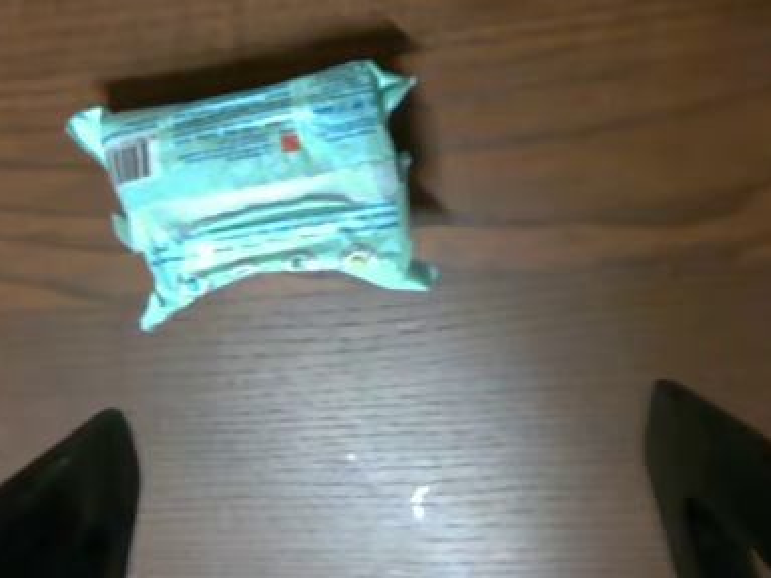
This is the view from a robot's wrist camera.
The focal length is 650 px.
(1) Left or right: where is the teal packet near <260, 175> relative to the jaws? Format: JSON
Solution: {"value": "left"}
(2) In the direction the gripper is pointing, how far off is the teal packet near <260, 175>, in cm? Format: JSON
Solution: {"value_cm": 11.9}
